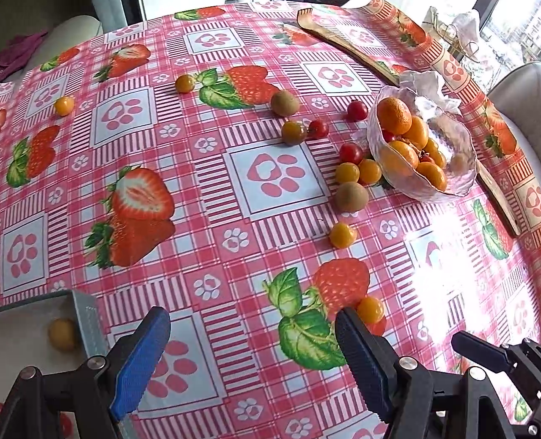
Hey, which is nearer the camera, point (x=416, y=137) or point (x=248, y=416)? Tell me briefly.
=> Closer: point (x=248, y=416)
Is the yellowish fruit @ (x=62, y=334) farther from the camera than point (x=223, y=155)?
=> No.
The grey tray @ (x=86, y=324) or point (x=337, y=82), farther from camera? Tell me briefly.
=> The farther one is point (x=337, y=82).
Is point (x=358, y=186) farther from the camera than point (x=155, y=81), or is it the other way around? Tell me briefly.
=> I think point (x=155, y=81).
Estimate how far from the lens point (x=418, y=256) is. Give it in cm. Tell me briefly.
=> I'd estimate 20.9 centimeters.
